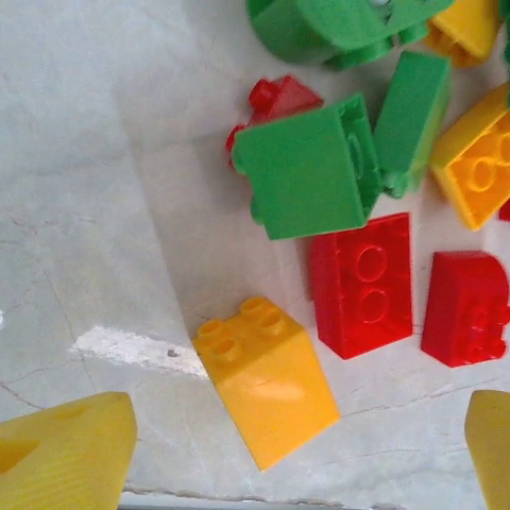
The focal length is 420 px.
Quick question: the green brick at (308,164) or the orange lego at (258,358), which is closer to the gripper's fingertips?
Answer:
orange lego
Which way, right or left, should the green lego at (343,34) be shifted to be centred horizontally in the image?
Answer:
left
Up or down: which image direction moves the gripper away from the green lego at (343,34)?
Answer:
down
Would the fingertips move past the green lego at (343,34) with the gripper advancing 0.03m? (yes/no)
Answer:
No
